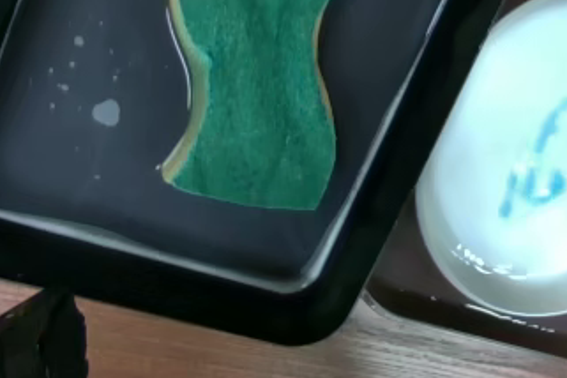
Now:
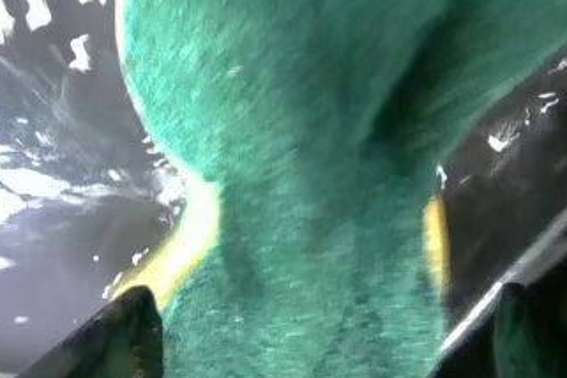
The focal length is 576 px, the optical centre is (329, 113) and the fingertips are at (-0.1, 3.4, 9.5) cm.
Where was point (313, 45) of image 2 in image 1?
out of view
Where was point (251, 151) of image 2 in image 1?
[229, 29]
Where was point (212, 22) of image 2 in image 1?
out of view
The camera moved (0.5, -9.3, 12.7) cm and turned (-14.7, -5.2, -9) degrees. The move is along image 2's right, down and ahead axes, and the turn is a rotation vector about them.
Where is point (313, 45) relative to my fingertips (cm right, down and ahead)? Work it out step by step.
Match in image 1: out of view, so can't triangulate
Depth: about 9.2 cm
Right of the camera = (x - centre x) * depth / focal length = (313 - 329) * 9.2 / 576 = -0.3 cm
Down from the camera = (y - centre y) * depth / focal length = (45 - 113) * 9.2 / 576 = -1.1 cm
Offset = (right, down, depth) - fingertips = (-0.3, -1.1, 9.2) - (-0.1, 3.4, 9.5) = (-0.2, -4.5, -0.3) cm
Between the fingers? no
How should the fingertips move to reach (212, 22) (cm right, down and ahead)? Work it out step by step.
Match in image 1: out of view, so can't triangulate
Depth: about 9.1 cm
Right of the camera = (x - centre x) * depth / focal length = (212 - 329) * 9.1 / 576 = -1.8 cm
Down from the camera = (y - centre y) * depth / focal length = (22 - 113) * 9.1 / 576 = -1.4 cm
Offset = (right, down, depth) - fingertips = (-1.8, -1.4, 9.1) - (-0.1, 3.4, 9.5) = (-1.7, -4.8, -0.4) cm
Between the fingers? no
